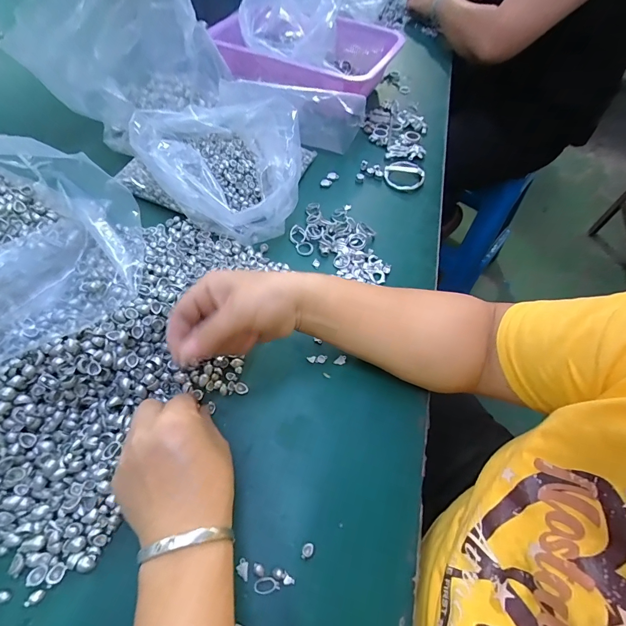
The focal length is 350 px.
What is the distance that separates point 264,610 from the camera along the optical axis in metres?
0.246

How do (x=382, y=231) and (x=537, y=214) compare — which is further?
(x=537, y=214)

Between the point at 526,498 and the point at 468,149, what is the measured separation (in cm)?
79.9

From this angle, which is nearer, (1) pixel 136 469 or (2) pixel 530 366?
(1) pixel 136 469

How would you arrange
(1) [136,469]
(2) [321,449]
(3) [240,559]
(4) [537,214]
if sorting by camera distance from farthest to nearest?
(4) [537,214]
(2) [321,449]
(3) [240,559]
(1) [136,469]

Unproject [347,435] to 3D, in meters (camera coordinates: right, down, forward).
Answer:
(0.031, 0.111, 0.319)

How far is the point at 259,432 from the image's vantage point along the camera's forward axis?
31.0 cm

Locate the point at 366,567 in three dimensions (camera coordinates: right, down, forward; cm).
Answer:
(4.1, 19.2, 26.5)

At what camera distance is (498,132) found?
78.0 cm

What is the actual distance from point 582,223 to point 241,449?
1.803 m

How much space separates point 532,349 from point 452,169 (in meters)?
0.739

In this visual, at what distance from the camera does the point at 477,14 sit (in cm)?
60.7

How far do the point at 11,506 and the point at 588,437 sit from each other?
39.3cm

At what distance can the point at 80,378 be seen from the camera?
0.297 m

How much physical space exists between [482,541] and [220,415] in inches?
8.76

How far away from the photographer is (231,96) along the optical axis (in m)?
0.448

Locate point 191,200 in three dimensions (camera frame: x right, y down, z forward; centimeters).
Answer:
(-14.3, -13.3, 41.4)

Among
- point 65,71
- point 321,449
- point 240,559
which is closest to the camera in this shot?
point 240,559

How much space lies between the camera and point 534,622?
0.188 meters

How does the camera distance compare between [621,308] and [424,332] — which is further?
[424,332]

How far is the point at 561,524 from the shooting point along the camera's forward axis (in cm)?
20.7

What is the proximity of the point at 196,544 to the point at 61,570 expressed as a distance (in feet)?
0.421

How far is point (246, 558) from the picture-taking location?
10.31 inches
